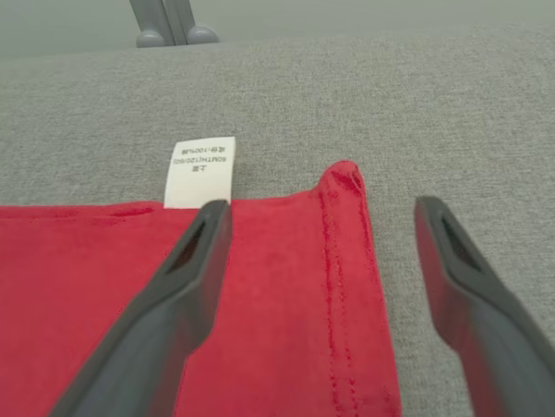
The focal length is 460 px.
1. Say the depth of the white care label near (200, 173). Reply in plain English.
Measured from the camera, the white care label near (200, 173) is 18.7 centimeters away.
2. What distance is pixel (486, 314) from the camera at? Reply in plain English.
The z-distance from the camera to pixel (486, 314) is 7.6 centimeters.
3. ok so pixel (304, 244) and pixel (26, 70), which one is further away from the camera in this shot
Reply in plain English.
Given pixel (304, 244) and pixel (26, 70), the farther one from the lens is pixel (26, 70).
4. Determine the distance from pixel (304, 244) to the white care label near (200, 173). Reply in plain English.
The distance of pixel (304, 244) from the white care label near (200, 173) is about 5.2 centimeters.
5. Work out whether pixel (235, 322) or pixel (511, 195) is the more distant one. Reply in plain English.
Ranking pixel (235, 322) and pixel (511, 195) by depth, the farther comes out as pixel (511, 195).
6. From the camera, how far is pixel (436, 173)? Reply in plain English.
The distance between the camera and pixel (436, 173) comes out to 19.7 centimeters.
